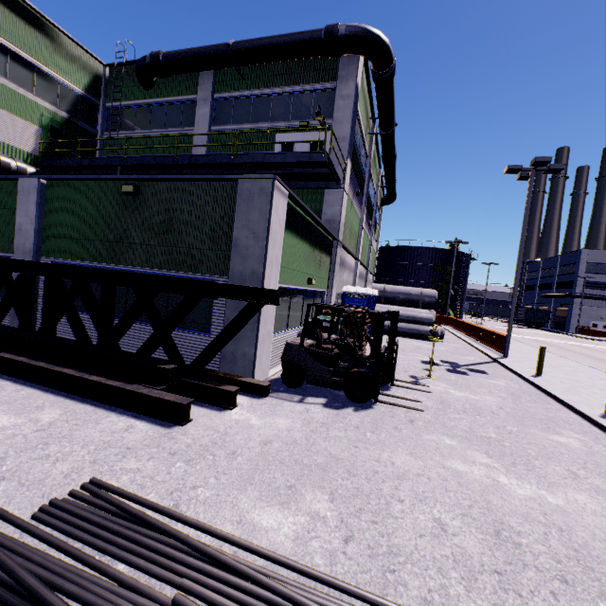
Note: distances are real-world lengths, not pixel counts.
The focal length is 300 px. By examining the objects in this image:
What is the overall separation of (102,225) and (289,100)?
39.0ft

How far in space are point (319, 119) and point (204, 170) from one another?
6445 mm

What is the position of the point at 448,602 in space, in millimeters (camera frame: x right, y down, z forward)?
(1265, 2608, 2637)

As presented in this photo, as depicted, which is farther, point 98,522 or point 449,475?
point 449,475

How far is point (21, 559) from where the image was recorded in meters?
2.46

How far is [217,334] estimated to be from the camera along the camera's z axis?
7.89 metres

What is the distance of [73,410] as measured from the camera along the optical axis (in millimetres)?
5309

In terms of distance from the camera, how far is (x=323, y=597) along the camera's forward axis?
2.49 metres

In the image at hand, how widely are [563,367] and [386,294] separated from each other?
1373cm

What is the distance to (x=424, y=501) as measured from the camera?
3.94 meters

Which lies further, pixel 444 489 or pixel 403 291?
pixel 403 291

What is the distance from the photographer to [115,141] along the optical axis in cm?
1912

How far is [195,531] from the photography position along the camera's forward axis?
3.08 meters

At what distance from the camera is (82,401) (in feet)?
18.6

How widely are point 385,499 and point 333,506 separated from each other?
2.40 ft

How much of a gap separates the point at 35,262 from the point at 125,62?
57.3 ft

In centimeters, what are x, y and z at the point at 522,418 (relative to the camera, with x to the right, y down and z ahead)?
(536, 284, 741)

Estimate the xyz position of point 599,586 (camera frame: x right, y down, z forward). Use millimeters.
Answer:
(2907, 2777, 2967)

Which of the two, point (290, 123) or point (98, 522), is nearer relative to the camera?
point (98, 522)

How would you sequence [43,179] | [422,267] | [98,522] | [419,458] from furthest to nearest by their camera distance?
[422,267] > [43,179] > [419,458] > [98,522]

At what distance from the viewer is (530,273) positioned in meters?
74.6

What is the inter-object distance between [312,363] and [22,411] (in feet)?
18.3

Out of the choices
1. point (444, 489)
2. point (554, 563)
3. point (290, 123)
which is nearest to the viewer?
point (554, 563)
